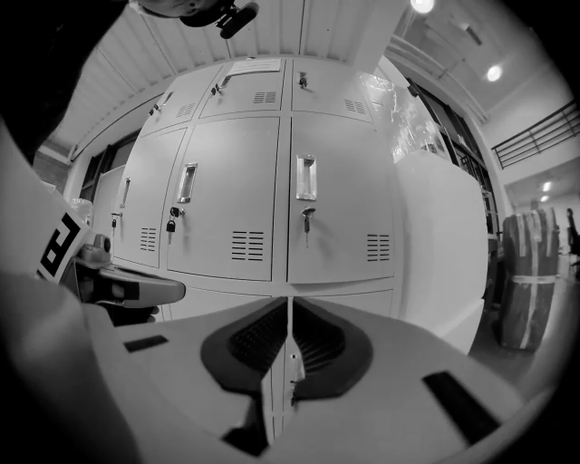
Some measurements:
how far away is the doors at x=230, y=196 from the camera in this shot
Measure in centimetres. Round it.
28 cm.
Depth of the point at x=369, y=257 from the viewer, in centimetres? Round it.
27 cm.
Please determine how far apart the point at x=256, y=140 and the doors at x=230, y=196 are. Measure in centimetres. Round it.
16 cm.
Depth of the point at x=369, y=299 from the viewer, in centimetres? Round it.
27 cm.
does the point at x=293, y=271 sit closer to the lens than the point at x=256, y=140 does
Yes.
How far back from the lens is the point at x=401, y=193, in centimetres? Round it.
30 cm.
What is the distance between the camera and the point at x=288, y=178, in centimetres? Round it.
29 cm.
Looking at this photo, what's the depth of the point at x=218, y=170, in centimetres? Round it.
29 cm.
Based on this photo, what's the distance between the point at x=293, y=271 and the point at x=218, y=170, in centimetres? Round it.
28 cm.
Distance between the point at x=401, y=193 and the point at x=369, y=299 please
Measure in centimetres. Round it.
28 cm.
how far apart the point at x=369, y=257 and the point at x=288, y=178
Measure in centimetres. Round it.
25 cm.
